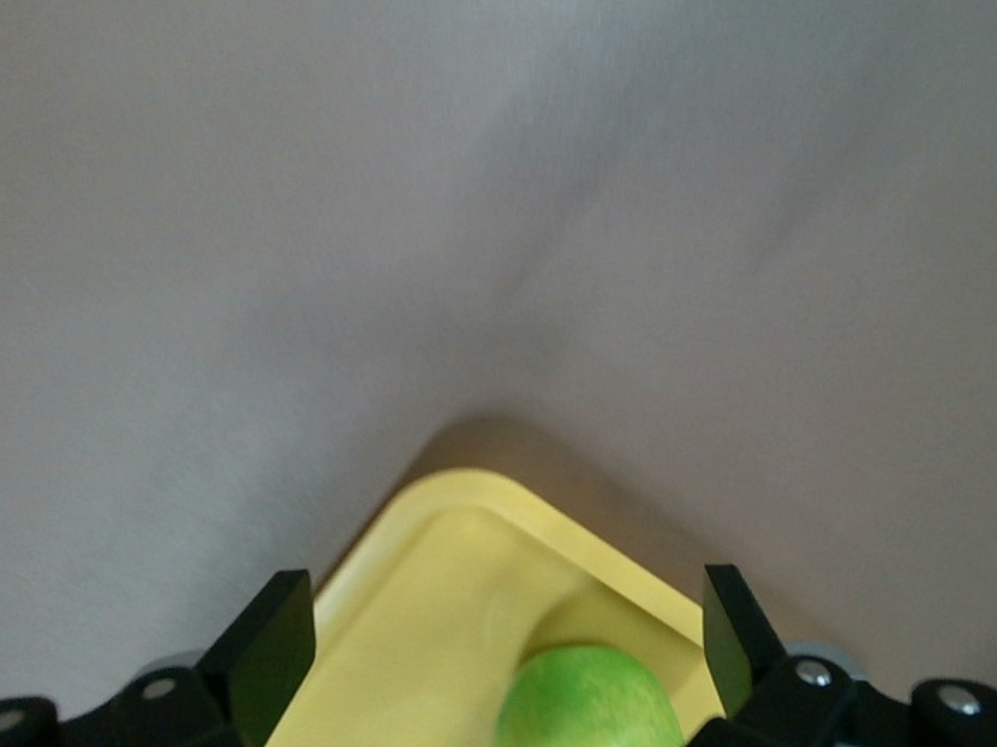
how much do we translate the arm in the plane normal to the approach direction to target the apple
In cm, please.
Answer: right by 2.1cm and down by 9.4cm
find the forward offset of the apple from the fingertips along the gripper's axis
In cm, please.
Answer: approx. 8.9cm
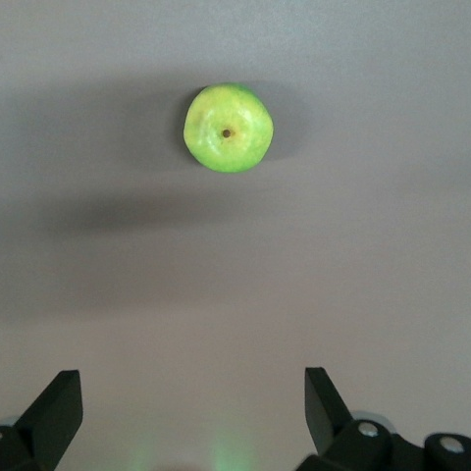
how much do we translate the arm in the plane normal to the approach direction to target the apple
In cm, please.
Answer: right by 2.1cm and up by 13.3cm
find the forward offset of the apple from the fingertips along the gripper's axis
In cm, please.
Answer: approx. 18.6cm
